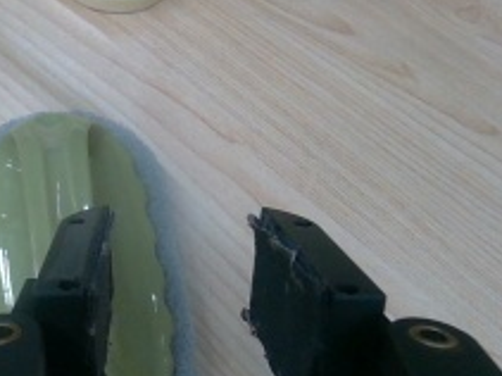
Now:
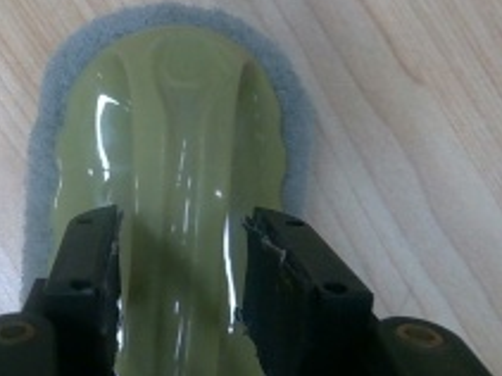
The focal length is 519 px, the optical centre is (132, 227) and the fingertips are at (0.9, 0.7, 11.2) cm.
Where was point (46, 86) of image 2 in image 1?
out of view
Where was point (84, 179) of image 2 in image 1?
out of view
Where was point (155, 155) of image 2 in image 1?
[40, 197]
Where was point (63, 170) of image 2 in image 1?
out of view
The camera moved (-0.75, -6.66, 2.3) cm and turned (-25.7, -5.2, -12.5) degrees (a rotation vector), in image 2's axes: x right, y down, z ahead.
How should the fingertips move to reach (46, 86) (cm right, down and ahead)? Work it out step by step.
In image 1: out of view, so can't triangulate
Estimated depth ≈ 16.3 cm
Right of the camera = (x - centre x) · depth / focal length = (46 - 132) · 16.3 / 519 = -2.7 cm
Down from the camera = (y - centre y) · depth / focal length = (86 - 227) · 16.3 / 519 = -4.4 cm
From the fingertips = (right, down, depth) - fingertips = (-2.7, -4.4, 16.3) - (0.9, 0.7, 11.2) = (-3.6, -5.1, 5.1) cm
Between the fingers? no
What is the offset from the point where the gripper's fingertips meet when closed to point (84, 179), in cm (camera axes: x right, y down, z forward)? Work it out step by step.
In image 1: out of view, so can't triangulate
Estimated depth ≈ 11.9 cm
Right of the camera = (x - centre x) · depth / focal length = (84 - 132) · 11.9 / 519 = -1.1 cm
Down from the camera = (y - centre y) · depth / focal length = (179 - 227) · 11.9 / 519 = -1.1 cm
From the fingertips = (right, down, depth) - fingertips = (-1.1, -1.1, 11.9) - (0.9, 0.7, 11.2) = (-2.0, -1.8, 0.7) cm
Between the fingers? maybe
